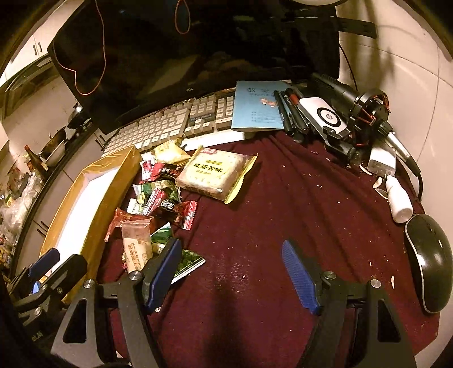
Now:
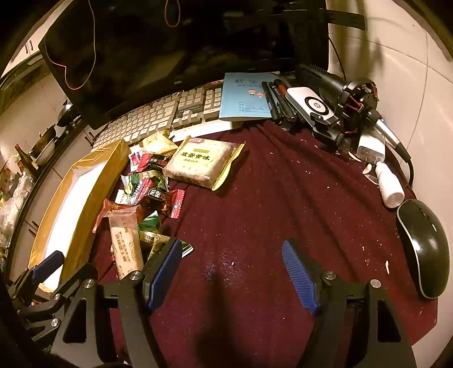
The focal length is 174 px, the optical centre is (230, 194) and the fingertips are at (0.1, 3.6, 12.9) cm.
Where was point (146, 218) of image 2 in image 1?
[159, 230]
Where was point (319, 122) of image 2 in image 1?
[331, 136]
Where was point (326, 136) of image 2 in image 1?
[338, 150]
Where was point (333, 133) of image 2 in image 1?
[345, 147]
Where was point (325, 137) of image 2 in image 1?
[337, 150]
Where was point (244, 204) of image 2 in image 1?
[256, 217]
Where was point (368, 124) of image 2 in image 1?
[379, 136]
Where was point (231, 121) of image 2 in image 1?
[244, 131]
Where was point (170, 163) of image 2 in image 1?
[182, 173]
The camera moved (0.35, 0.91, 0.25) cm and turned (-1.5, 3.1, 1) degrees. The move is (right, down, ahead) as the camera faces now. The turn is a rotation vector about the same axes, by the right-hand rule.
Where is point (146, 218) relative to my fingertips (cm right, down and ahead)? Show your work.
Match in image 1: (159, 230)
Lens distortion: small
Without the rotation = (159, 230) rotated by (1.5, -3.1, -1) degrees = (149, 227)
Parallax in y = 227 - 218 = 9 px, too small to triangulate
Estimated depth ~ 15.4 cm
Right of the camera ~ -8.1 cm
Down from the camera ~ 2.4 cm
Offset = (right, down, depth) - fingertips = (-8.1, 2.4, 15.4) - (0.1, 3.6, 12.9) = (-8.2, -1.2, 2.5) cm
Between the fingers? no
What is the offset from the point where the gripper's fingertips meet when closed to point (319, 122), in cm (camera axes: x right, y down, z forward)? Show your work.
Match in image 1: (331, 136)
Lens distortion: too large to triangulate
Estimated depth ~ 15.7 cm
Right of the camera ~ 9.5 cm
Down from the camera ~ -7.7 cm
Offset = (right, down, depth) - fingertips = (9.5, -7.7, 15.7) - (0.1, 3.6, 12.9) = (9.4, -11.3, 2.8) cm
Between the fingers? no
